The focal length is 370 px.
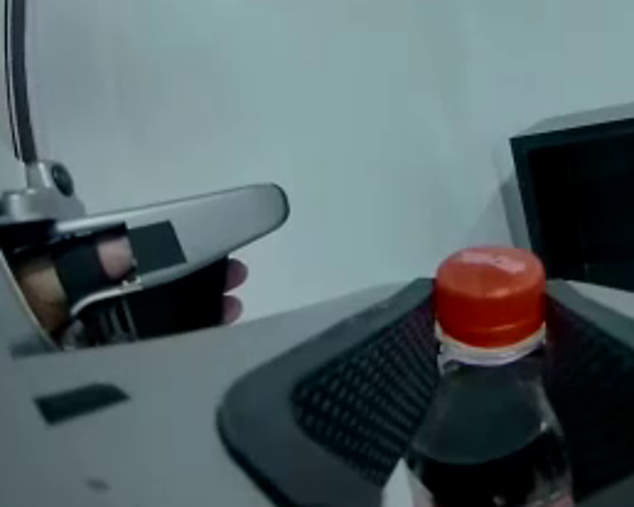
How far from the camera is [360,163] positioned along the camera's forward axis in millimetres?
889

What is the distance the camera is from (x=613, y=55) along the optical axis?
26.29 inches

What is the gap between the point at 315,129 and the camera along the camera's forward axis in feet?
2.644

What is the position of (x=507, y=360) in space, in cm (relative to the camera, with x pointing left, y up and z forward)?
(-5.1, -3.4, 10.3)

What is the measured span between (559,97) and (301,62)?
2.381 feet

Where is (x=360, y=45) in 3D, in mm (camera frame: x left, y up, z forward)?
(-77, 512, 859)

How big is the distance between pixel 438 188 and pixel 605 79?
0.596 m

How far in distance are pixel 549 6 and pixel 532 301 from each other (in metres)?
1.087

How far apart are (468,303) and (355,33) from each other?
0.927m

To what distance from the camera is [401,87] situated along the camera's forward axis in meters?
0.954

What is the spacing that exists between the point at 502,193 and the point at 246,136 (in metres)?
0.801

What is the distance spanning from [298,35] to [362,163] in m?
0.331

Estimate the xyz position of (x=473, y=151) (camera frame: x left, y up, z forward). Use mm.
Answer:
(-482, 308, 1094)

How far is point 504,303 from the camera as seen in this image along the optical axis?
0.096 metres

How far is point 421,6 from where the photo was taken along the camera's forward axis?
3.222 ft

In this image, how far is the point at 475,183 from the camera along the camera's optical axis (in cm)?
113.3

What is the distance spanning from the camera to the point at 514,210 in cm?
108.2

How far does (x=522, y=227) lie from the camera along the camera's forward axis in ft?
3.557
